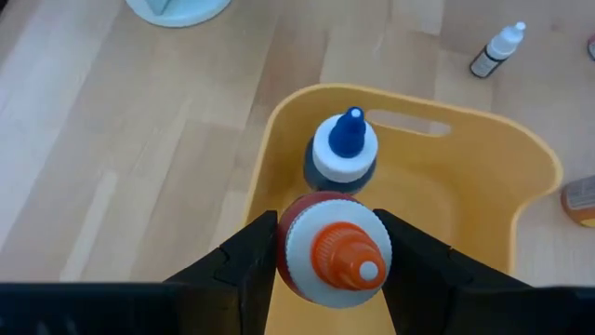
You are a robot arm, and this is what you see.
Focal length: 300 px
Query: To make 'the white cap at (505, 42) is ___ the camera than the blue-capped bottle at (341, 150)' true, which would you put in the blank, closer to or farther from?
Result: Farther from.
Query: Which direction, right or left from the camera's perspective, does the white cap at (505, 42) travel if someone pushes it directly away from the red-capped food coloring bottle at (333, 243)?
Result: Right.
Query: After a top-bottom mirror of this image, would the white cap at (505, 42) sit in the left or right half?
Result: Right.
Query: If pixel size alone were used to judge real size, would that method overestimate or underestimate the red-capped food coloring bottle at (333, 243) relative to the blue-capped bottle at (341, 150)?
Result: Overestimate.
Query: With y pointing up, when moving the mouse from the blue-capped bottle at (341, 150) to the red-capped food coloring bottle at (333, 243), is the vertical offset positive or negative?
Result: Negative.
